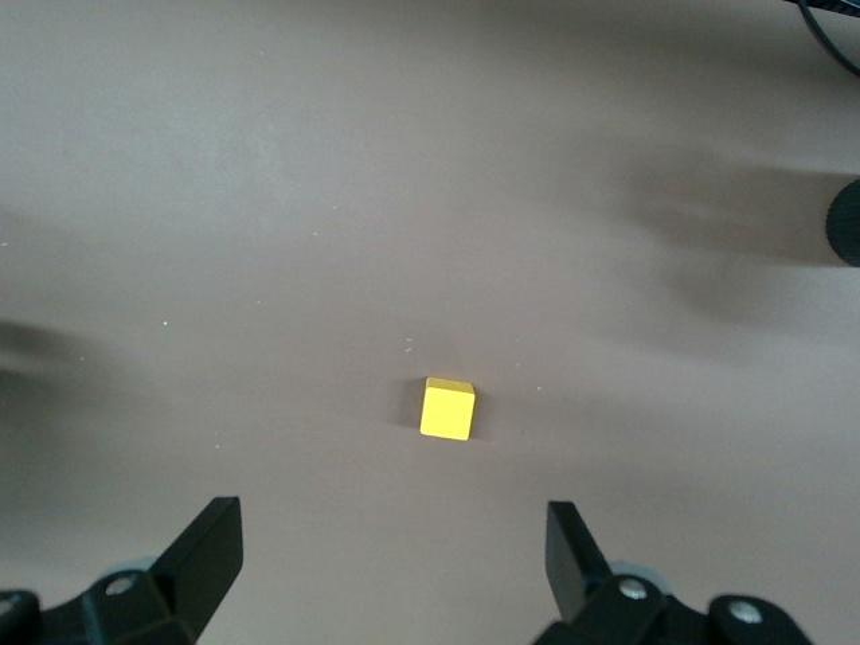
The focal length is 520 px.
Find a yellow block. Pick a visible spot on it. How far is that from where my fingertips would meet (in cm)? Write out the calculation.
Where the fingertips would meet: at (399, 513), depth ≈ 16.4 cm
Yellow block: at (449, 399), depth ≈ 52.0 cm
Forward = object depth − fingertip depth = 52.0 − 16.4 = 35.6 cm
Right of the fingertips ≈ 2.7 cm
Down from the fingertips ≈ 1.5 cm
Total distance = √(forward² + right² + down²) = √(35.6² + 2.7² + 1.5²) = 35.7 cm
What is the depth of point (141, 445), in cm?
57.7
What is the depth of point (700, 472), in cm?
57.8
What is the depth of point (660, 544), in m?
0.589
